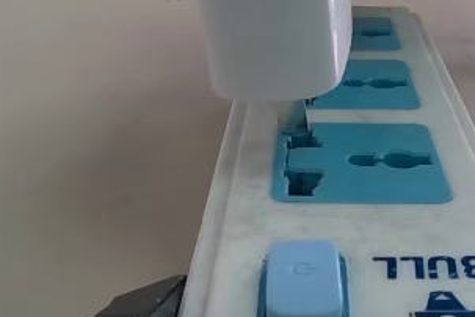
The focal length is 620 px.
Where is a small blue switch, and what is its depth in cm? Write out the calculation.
Position in the image: (304, 284)
Opposite edges: (264, 290), (344, 290)
Size in pixels = 344 - 264 = 80 px
True size ≈ 1.1 cm
Distance from the camera = focal length * true size / size in pixels = 620 * 1.1 / 80 = 8.5 cm
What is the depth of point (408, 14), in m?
0.22
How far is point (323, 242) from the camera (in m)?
0.10
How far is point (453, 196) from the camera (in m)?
0.12
